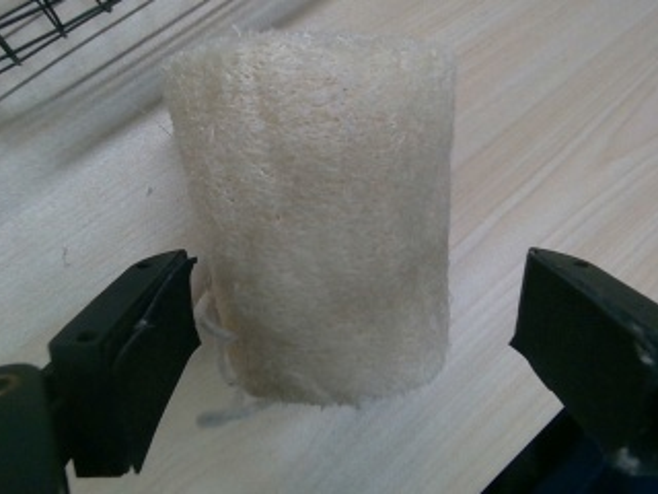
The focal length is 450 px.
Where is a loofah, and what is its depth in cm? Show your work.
Position in the image: (313, 206)
Endpoints: (309, 31), (309, 402)
Apparent size = 402 - 31 = 371 px
Actual size: about 7.1 cm
Depth = focal length * actual size / apparent size = 450 * 7.1 / 371 = 8.6 cm
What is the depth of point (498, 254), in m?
0.17
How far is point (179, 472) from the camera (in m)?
0.14
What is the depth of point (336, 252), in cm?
8.4
